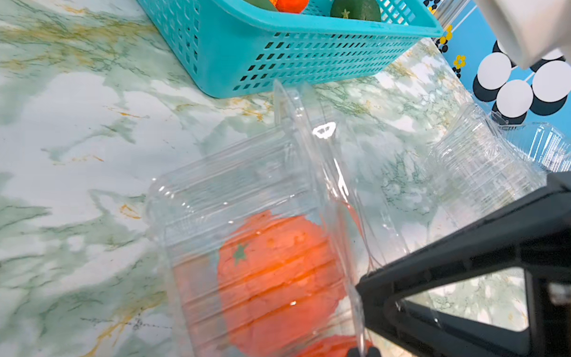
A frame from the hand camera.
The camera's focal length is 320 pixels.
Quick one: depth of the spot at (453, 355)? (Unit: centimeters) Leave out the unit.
9.3
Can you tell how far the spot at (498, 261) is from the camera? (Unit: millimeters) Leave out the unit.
79
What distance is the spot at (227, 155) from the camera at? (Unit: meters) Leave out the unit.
0.260
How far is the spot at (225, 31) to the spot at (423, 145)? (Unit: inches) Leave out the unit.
12.5
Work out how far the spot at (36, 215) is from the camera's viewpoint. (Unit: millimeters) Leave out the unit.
200
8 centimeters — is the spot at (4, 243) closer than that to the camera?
No.
